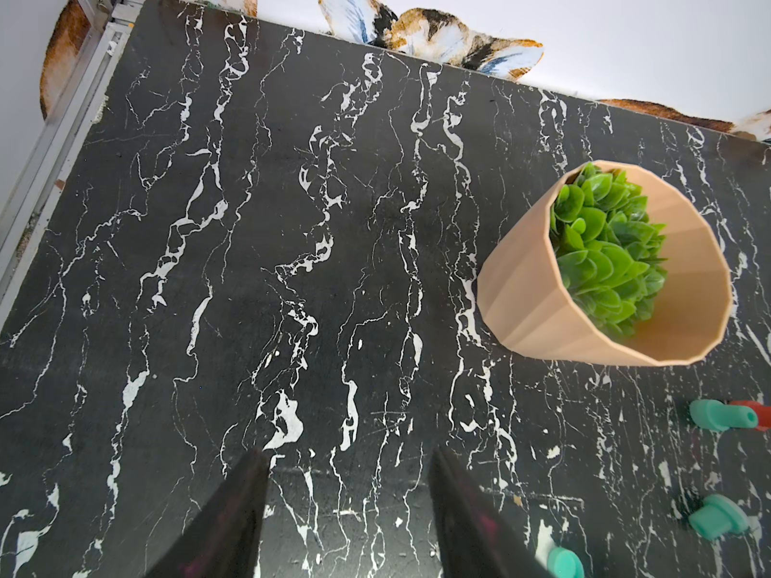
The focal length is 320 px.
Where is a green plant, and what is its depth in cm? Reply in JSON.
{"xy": [604, 237], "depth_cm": 20.5}
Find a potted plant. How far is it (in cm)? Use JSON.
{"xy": [550, 321], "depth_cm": 21.6}
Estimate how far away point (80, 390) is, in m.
0.249
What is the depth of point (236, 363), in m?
0.270
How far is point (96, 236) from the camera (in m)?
0.284
